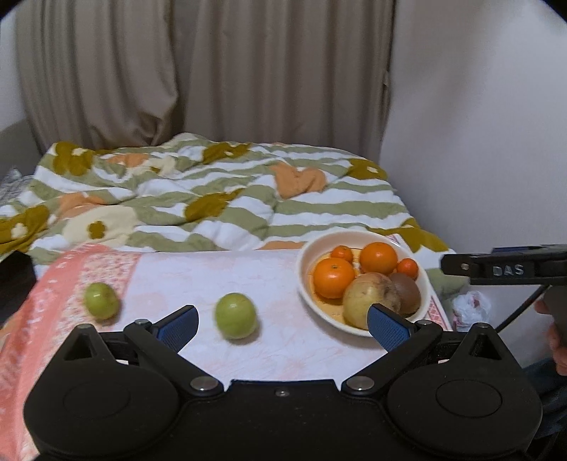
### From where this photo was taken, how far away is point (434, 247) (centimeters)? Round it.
59 cm

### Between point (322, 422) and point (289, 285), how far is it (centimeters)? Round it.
33 cm

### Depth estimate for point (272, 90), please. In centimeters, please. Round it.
120 cm

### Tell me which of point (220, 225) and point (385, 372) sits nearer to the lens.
point (385, 372)

